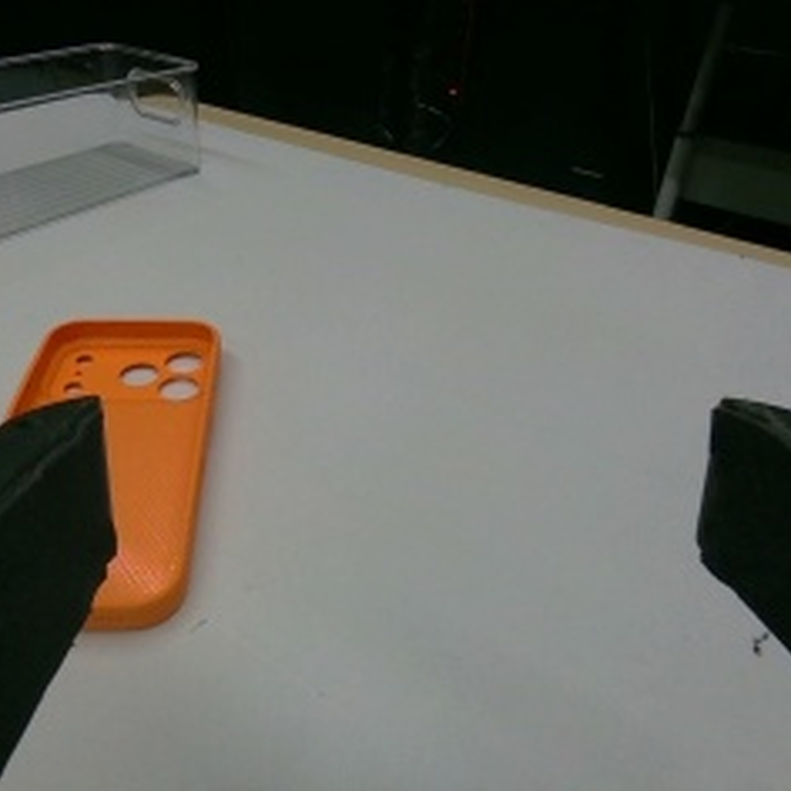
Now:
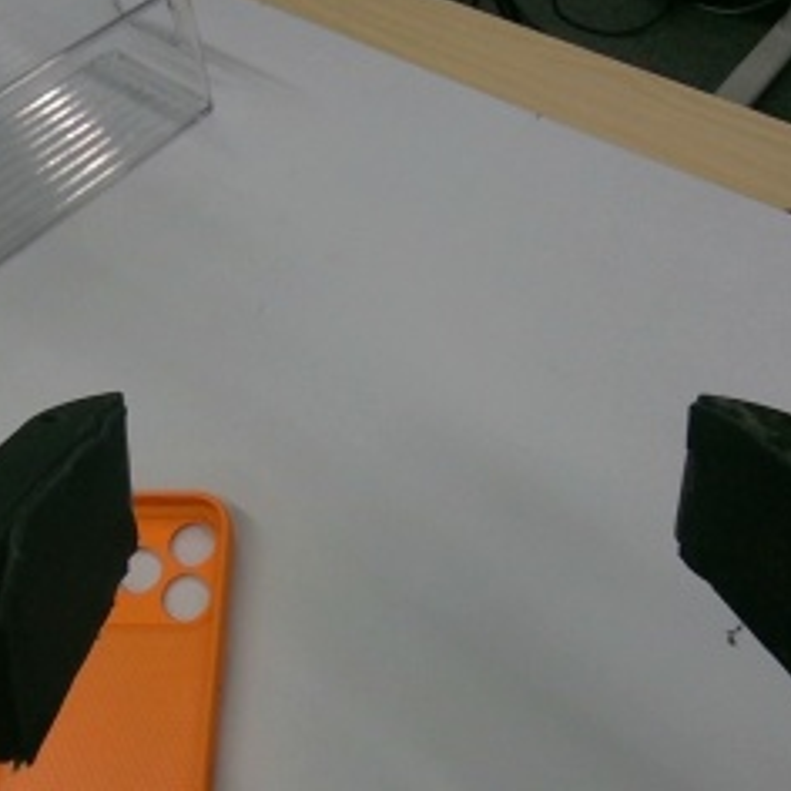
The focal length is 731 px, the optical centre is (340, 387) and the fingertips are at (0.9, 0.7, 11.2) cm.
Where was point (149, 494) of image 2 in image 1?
[149, 322]
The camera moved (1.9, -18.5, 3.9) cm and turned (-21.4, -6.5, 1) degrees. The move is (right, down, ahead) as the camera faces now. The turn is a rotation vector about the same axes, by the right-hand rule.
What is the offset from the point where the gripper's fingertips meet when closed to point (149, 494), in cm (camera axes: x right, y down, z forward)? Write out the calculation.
Match in image 1: (149, 322)
Lens distortion: small
With the camera's turn undone = (149, 322) rotated by (21.4, 6.5, -1) degrees = (217, 31)
Disparity in y = 31 - 494 = -463 px
Pixels from centre = 31 - 387 = -356 px
Depth = (focal length · move down - pixels from centre · move ahead) / disparity = (731 · (-18.5) - (-356) · 3.9) / (-463) = (-13523.5 - (-1388.4)) / (-463) = -12135.1 / (-463) = 26.2 cm
Right of the camera = (x - centre x) · depth / focal length = (149 - 340) · 26.2 / 731 = -6.8 cm
Down from the camera = (y - centre y) · depth / focal length = (494 - 387) · 26.2 / 731 = 3.8 cm
From the fingertips = (right, down, depth) - fingertips = (-6.8, 3.8, 26.2) - (0.9, 0.7, 11.2) = (-7.7, 3.1, 15.0) cm
If I closed now, would that point be between the fingertips? no
